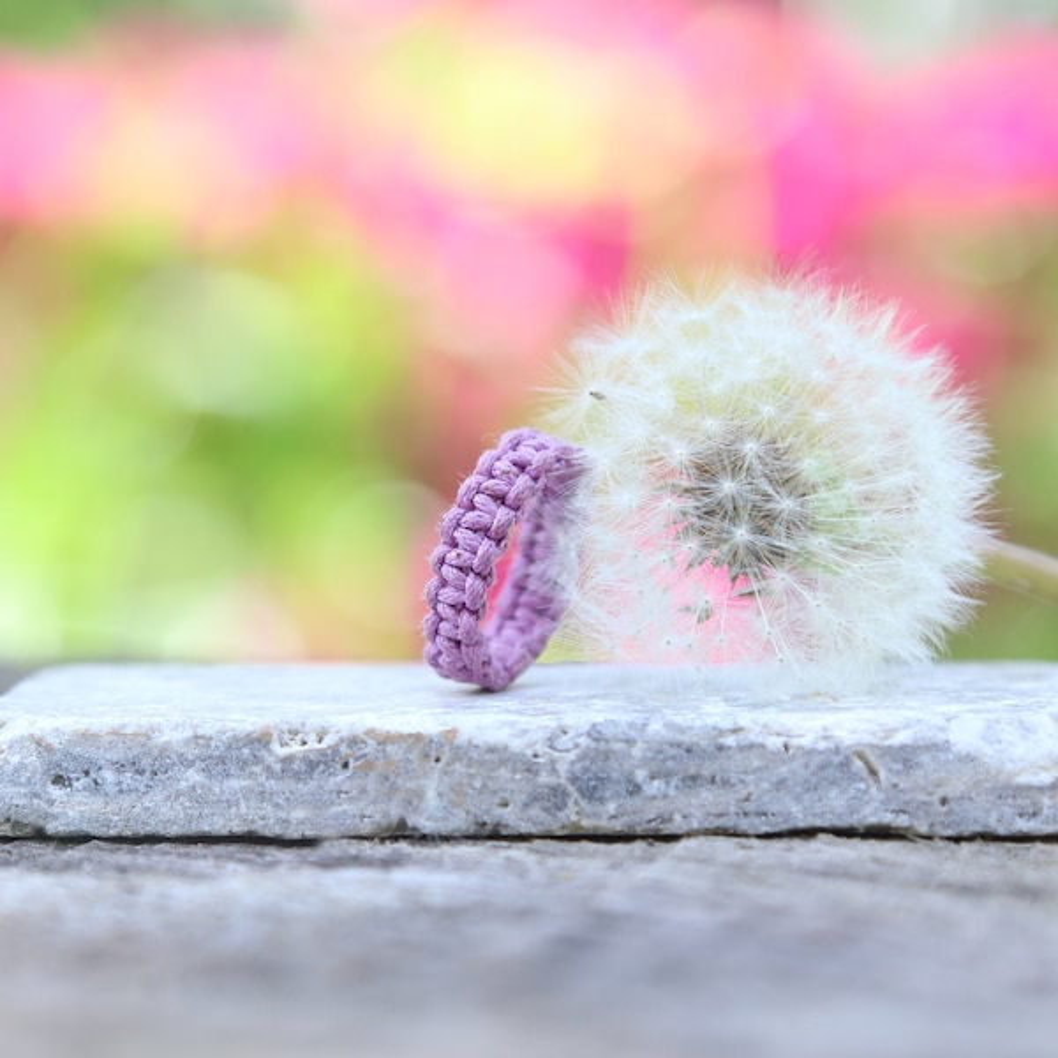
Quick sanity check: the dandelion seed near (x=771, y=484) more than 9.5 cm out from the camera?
yes

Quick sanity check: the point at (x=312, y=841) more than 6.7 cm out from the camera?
yes

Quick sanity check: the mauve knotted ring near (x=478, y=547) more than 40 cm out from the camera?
no

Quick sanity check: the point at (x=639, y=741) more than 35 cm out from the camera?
no

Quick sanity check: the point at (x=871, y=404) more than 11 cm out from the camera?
yes

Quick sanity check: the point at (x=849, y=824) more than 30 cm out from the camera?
no

